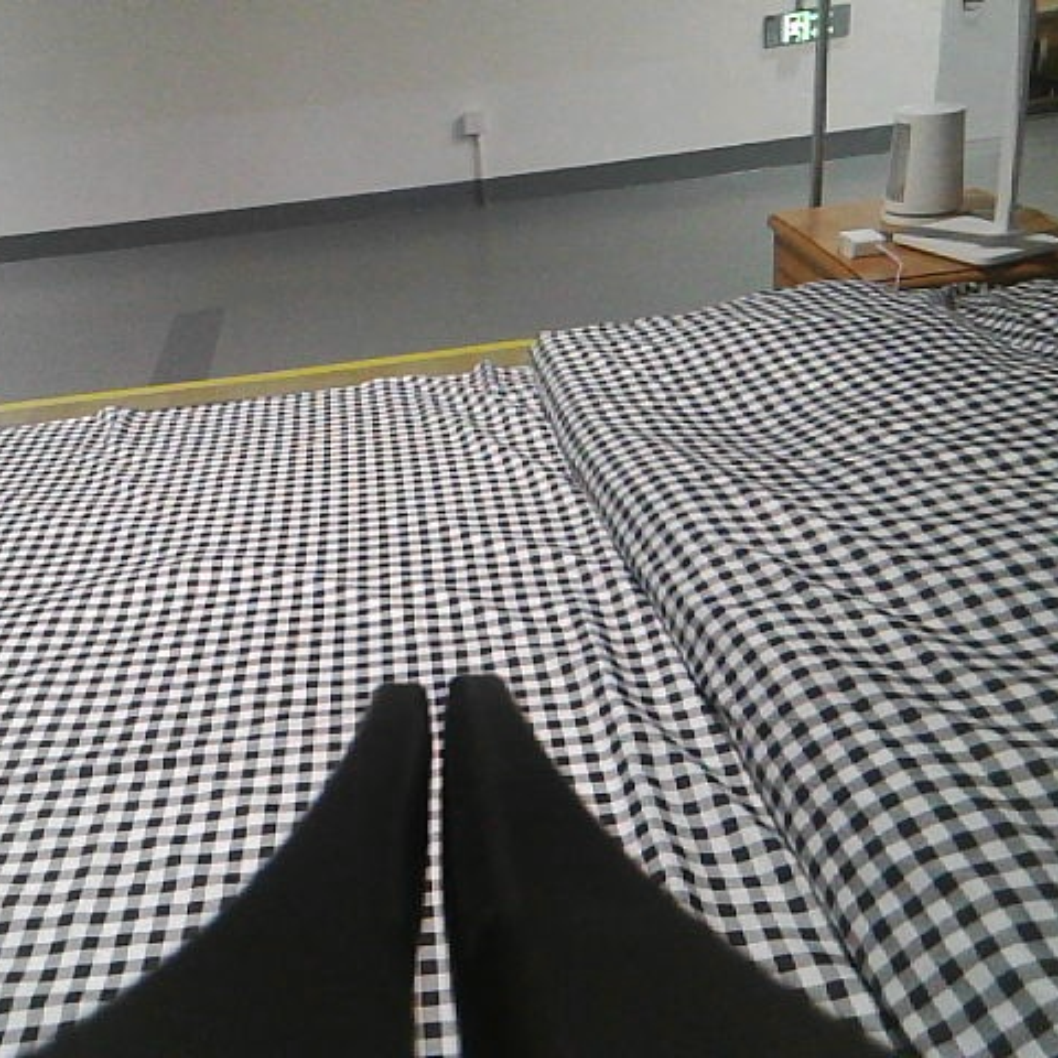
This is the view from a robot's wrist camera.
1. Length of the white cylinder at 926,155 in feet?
Estimated 0.6 feet.
